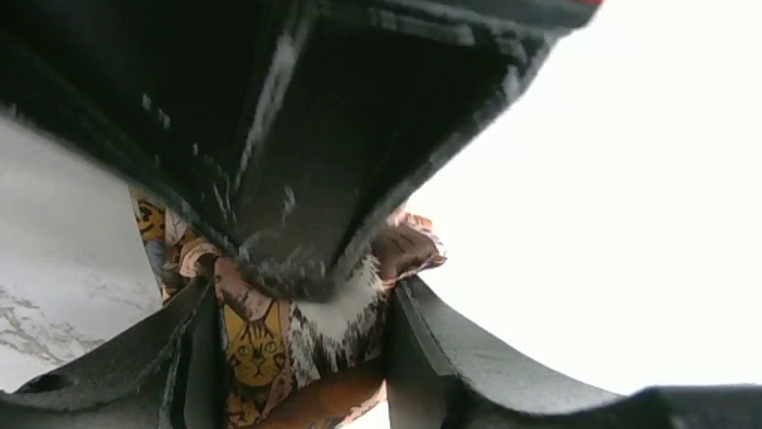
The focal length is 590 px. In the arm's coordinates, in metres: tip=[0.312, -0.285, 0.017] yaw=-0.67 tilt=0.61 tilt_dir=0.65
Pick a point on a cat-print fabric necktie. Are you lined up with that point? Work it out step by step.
Cat-print fabric necktie: pixel (307, 363)
Spot straight below the gripper: (306, 271)
Gap right in the image ≈ -0.006 m
Gap up in the image ≈ -0.006 m
Image right, in the arm's axes = (cos(yaw), sin(yaw)) = (cos(-0.67), sin(-0.67)) = (0.784, -0.621)
Image up, in the arm's axes = (-sin(yaw), cos(yaw)) = (0.621, 0.784)
Move = gap right × image right + gap up × image up = -0.006 × (0.784, -0.621) + (-0.006) × (0.621, 0.784) = (-0.008, -0.001) m
Target = tip + move = (0.312, -0.285) + (-0.008, -0.001) = (0.304, -0.286) m
Length of the move = √((-0.008)² + (-0.001)²) = 0.008 m
Lined up (within 0.02 m)? 0.008 < 0.02, so yes
